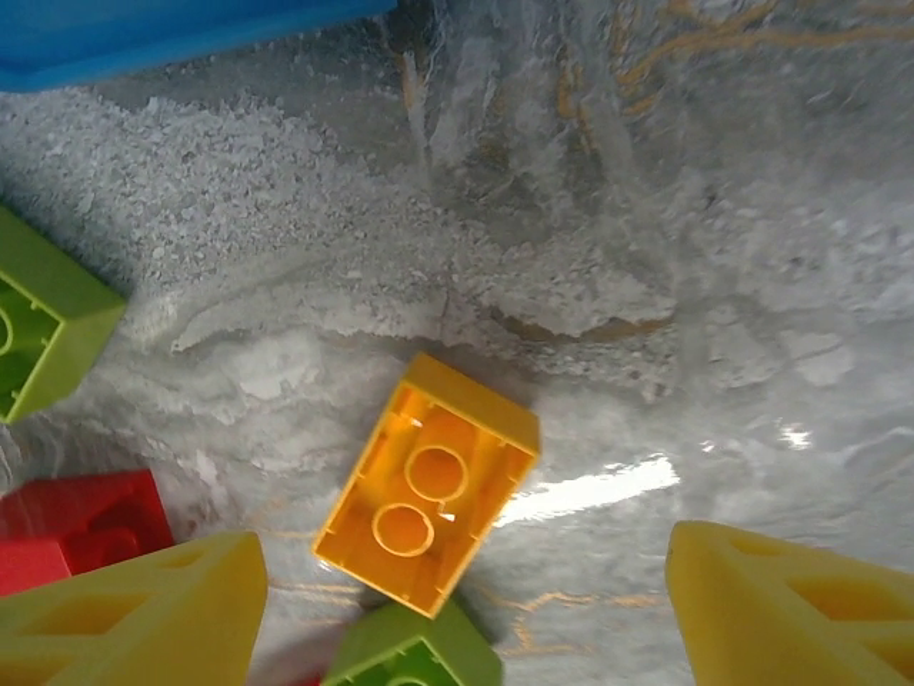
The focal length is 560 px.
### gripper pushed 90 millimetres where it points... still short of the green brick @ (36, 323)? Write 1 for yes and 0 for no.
0

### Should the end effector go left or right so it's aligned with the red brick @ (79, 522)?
left

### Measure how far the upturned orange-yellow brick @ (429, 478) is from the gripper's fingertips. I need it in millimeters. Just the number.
26

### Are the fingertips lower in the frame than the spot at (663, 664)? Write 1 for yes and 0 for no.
0

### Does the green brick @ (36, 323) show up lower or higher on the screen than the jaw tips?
higher

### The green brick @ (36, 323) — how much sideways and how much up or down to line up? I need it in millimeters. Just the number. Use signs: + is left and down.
93, -24

